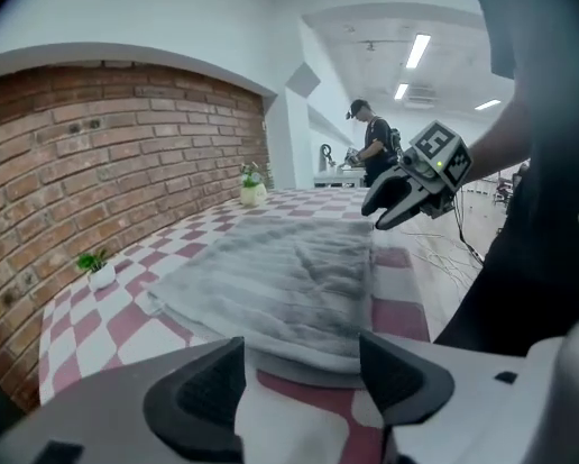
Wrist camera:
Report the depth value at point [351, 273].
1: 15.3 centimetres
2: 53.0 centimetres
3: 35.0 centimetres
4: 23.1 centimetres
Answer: 4
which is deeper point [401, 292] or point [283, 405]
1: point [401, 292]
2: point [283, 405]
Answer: 1
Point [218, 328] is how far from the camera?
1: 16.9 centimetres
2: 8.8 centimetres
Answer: 1
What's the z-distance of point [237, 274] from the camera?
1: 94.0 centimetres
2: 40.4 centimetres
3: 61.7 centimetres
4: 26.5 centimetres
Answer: 4
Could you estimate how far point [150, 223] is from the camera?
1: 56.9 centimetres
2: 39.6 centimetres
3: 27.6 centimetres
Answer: 1
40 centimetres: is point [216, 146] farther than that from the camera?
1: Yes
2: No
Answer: 1
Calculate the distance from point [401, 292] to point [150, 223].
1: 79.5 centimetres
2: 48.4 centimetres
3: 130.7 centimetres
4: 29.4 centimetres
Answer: 1
